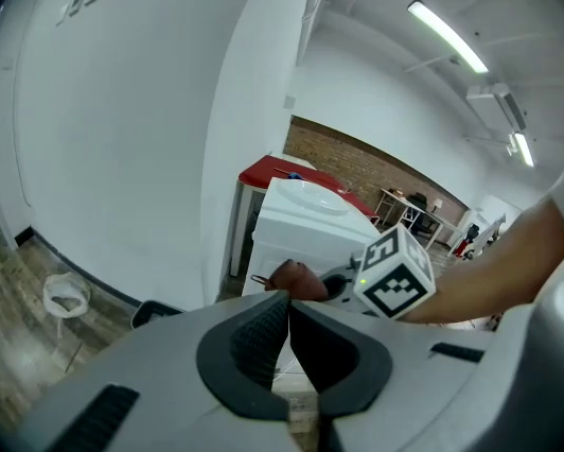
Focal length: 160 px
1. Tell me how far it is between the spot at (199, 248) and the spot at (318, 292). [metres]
0.391 m
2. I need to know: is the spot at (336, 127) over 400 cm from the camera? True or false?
false
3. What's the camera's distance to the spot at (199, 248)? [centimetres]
46.4 cm
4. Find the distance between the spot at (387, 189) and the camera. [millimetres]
2833 mm
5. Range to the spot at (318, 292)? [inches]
8.9 in
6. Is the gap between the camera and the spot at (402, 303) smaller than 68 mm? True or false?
false
